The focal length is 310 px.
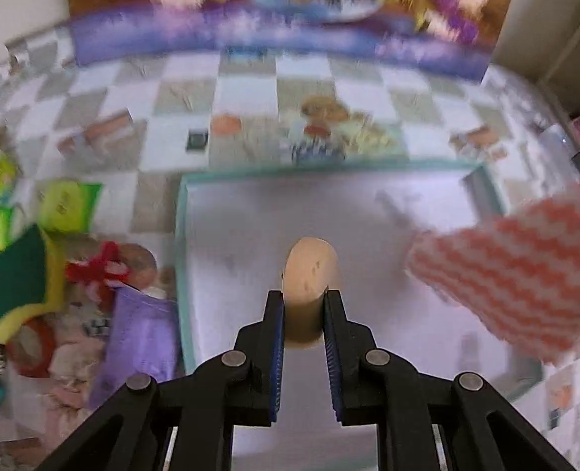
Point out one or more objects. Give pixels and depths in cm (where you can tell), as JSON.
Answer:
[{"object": "tan sponge", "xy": [309, 278], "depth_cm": 11.8}, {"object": "striped cloth", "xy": [517, 273]}, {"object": "tray", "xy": [482, 173], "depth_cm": 27.2}]

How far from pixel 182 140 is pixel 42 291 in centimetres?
18.6

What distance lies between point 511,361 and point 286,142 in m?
0.314

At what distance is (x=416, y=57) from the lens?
34.2 cm

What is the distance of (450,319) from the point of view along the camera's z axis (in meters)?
0.238

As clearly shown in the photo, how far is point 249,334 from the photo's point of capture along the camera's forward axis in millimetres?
95

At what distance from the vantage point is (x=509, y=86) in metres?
0.393

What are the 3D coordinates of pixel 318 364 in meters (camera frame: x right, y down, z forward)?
(0.020, 0.097, 0.215)

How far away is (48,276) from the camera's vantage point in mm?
176

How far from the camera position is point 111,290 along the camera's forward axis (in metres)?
0.206

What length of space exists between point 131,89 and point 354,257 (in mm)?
302

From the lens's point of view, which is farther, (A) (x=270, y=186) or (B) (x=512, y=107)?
(B) (x=512, y=107)

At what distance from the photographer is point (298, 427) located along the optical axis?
0.197 m

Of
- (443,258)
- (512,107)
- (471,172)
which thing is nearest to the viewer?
(443,258)

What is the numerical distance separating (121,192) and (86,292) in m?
0.097

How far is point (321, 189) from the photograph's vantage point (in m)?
0.266

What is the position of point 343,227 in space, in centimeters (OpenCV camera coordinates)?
(4.5, -0.7, 25.6)

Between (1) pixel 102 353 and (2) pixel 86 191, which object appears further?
(2) pixel 86 191
